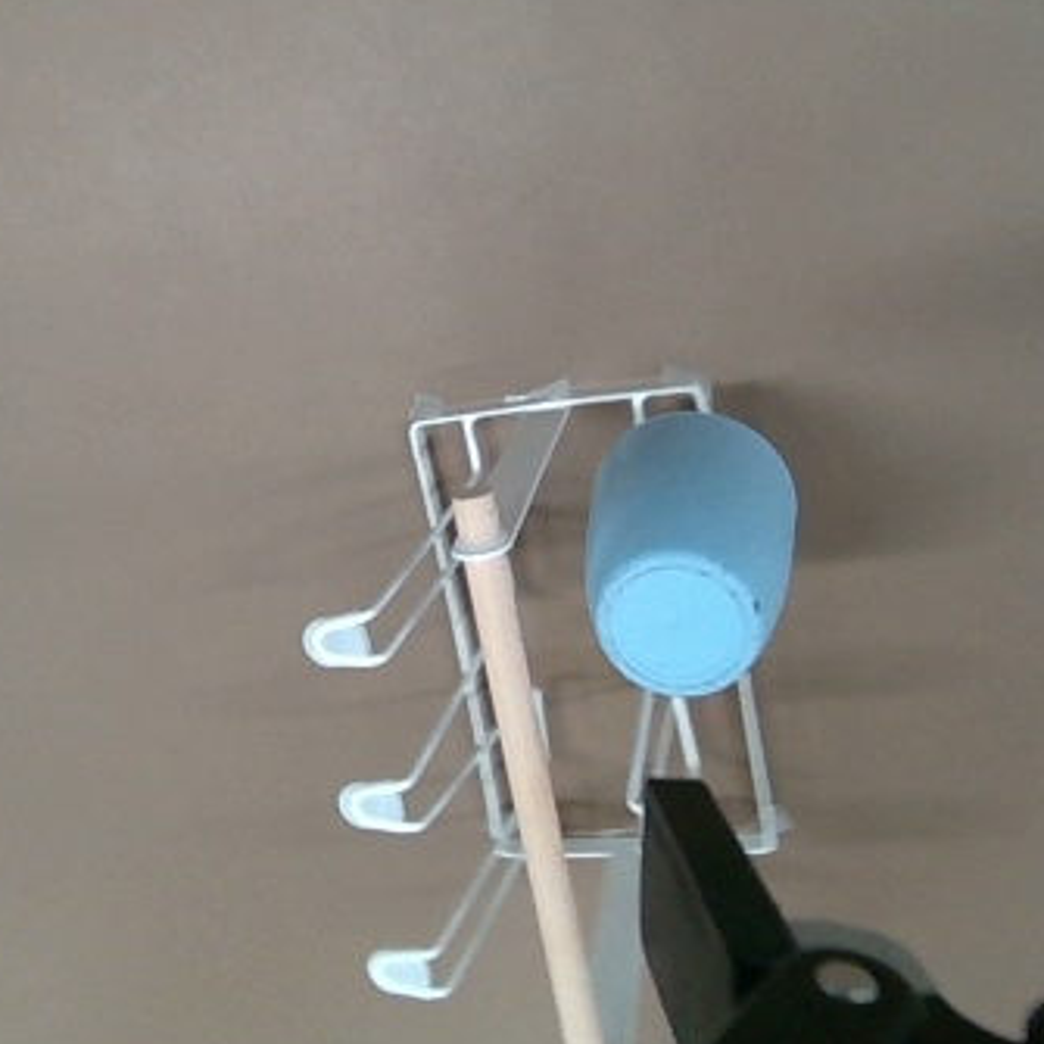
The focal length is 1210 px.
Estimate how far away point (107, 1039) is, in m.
0.730
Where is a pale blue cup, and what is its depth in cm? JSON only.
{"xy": [696, 490], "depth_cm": 41.1}
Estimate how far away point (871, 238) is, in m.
0.490
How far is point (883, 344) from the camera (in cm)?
49.9
